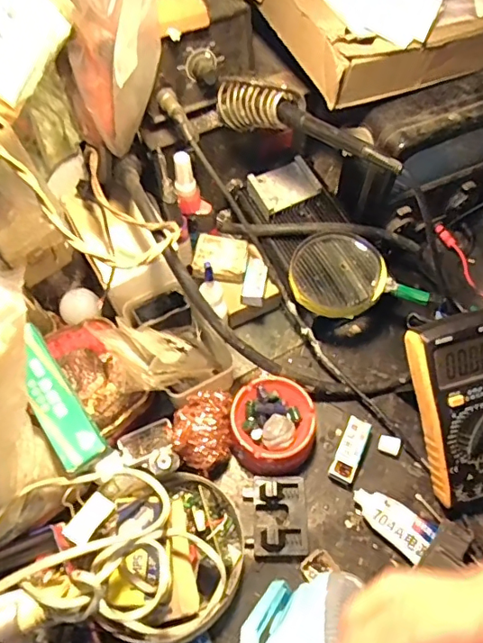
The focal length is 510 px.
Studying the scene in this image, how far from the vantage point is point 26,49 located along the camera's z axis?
1.087ft

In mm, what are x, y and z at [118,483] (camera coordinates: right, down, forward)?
(-114, 149, 468)

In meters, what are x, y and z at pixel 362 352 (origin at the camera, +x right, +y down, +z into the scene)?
(0.132, 0.034, 0.552)

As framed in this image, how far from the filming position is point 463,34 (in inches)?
17.43

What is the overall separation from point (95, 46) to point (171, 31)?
0.066 meters

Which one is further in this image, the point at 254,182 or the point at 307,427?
the point at 254,182

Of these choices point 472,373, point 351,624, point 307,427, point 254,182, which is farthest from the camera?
point 254,182

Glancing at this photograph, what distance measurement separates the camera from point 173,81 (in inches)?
18.98

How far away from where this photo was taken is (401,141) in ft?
1.506

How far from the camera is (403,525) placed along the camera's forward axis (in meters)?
0.452

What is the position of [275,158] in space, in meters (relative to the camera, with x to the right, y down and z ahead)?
(0.039, -0.188, 0.582)

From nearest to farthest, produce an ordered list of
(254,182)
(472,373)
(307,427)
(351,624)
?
1. (351,624)
2. (472,373)
3. (307,427)
4. (254,182)

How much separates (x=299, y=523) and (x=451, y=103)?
41.3cm

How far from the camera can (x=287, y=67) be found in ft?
1.829

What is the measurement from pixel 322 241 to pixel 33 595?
39.9 cm

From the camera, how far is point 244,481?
487mm

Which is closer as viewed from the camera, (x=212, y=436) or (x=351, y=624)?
(x=351, y=624)

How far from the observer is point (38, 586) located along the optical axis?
0.357 meters

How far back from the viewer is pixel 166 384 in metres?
0.463

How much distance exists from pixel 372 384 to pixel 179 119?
323 millimetres

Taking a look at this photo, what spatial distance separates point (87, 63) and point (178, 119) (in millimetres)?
89

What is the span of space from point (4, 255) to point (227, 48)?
0.283 meters

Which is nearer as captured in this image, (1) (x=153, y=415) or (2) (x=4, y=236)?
(2) (x=4, y=236)
